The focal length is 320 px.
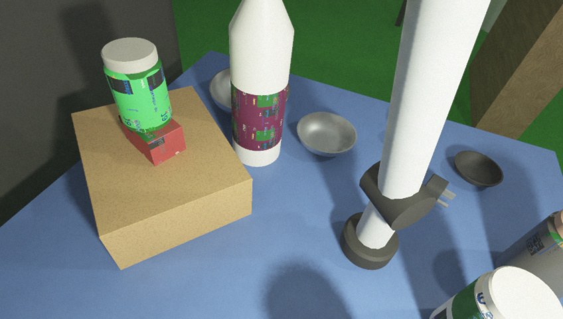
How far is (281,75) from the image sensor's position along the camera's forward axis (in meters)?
0.446

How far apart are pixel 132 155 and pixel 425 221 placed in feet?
1.518

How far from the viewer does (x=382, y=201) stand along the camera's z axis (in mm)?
362

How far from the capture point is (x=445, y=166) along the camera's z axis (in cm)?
61.0

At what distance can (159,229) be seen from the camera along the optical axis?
0.404 meters

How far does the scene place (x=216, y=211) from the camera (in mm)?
443

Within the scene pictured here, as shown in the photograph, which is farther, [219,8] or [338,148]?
[219,8]

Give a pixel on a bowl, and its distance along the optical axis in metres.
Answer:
[478,169], 0.607 metres

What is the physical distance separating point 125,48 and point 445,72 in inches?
12.82

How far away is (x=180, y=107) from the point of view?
20.62 inches

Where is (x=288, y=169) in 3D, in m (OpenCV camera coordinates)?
(0.013, 0.018, 0.569)

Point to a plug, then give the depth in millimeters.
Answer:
(438, 188), 522 millimeters

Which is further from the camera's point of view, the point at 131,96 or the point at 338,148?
the point at 338,148

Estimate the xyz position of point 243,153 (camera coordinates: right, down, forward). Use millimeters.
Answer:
(-65, -10, 550)

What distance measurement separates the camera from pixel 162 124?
412 millimetres

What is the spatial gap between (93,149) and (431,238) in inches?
20.53

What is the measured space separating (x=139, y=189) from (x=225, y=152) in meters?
0.125

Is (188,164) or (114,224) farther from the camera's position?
(188,164)

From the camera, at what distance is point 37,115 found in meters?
0.558

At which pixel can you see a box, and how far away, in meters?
(165, 191), 0.407 meters
